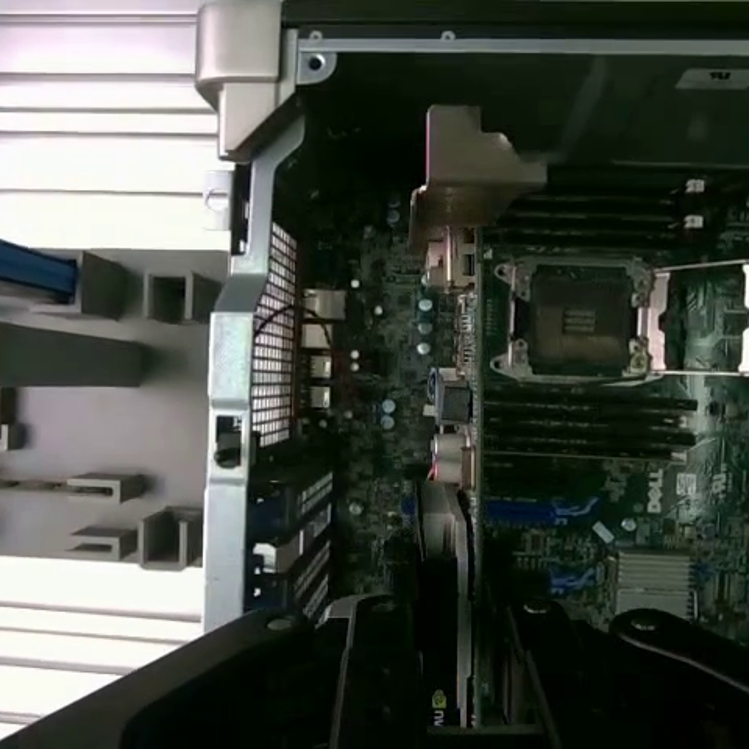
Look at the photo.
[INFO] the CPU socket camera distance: 0.367 m
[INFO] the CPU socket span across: 0.085 m
